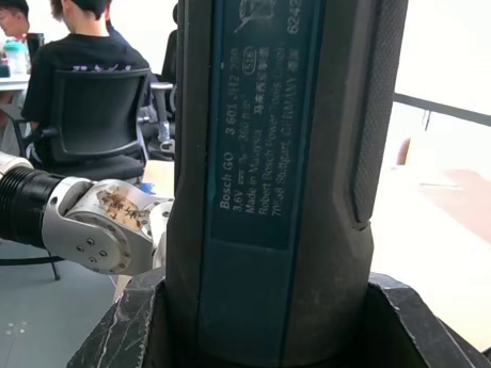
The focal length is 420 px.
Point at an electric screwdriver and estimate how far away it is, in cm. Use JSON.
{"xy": [287, 80], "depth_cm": 5.8}
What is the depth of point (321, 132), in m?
0.059
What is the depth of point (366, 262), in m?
0.069
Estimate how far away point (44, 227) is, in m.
0.279
